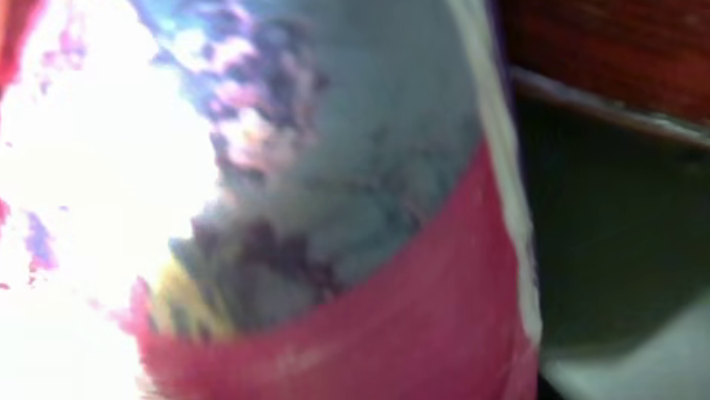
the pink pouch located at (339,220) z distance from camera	55 mm.
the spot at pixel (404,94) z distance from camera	54 mm.
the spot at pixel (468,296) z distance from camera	61 mm.
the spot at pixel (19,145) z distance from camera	62 mm.
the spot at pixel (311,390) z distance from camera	57 mm.
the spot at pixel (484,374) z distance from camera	63 mm.
